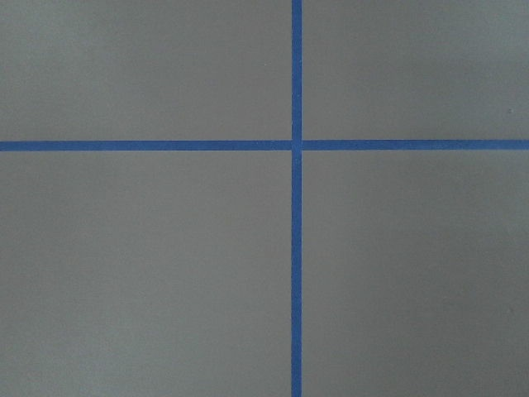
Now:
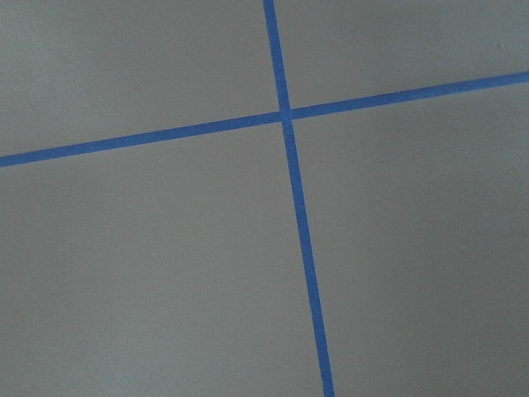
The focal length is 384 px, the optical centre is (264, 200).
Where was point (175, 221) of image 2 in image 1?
[175, 229]
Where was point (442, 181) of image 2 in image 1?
[435, 231]
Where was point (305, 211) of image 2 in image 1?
[300, 239]
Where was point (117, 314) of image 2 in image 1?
[106, 309]
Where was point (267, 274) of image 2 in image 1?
[255, 293]
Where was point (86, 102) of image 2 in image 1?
[108, 101]
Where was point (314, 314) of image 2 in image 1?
[294, 338]
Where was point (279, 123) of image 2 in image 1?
[289, 151]
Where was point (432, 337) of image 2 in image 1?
[402, 378]
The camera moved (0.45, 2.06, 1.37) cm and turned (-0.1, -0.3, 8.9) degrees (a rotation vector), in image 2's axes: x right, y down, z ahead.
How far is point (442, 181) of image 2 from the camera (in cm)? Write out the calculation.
In image 1: (435, 231)
Lens distortion: small
With the camera's turn undone = (435, 231) rotated by (0.1, 0.3, -8.9) degrees = (440, 203)
Parallax in y = 203 − 181 = 22 px
Pixels from centre = 203 − 200 = 3 px
Depth = (focal length × move down − pixels from centre × move ahead) ÷ parallax = (384 × 2.06 − 3 × 1.37) ÷ 22 = (791.04 − 4.11) ÷ 22 = 786.93 ÷ 22 = 35.8 cm
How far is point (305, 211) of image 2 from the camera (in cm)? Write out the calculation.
In image 1: (300, 239)
Lens distortion: small
With the camera's turn undone = (300, 239) rotated by (0.1, 0.3, -8.9) degrees = (308, 232)
Parallax in y = 232 − 211 = 21 px
Pixels from centre = 232 − 200 = 32 px
Depth = (focal length × move down − pixels from centre × move ahead) ÷ parallax = (384 × 2.06 − 32 × 1.37) ÷ 21 = (791.04 − 43.84) ÷ 21 = 747.2 ÷ 21 = 35.6 cm
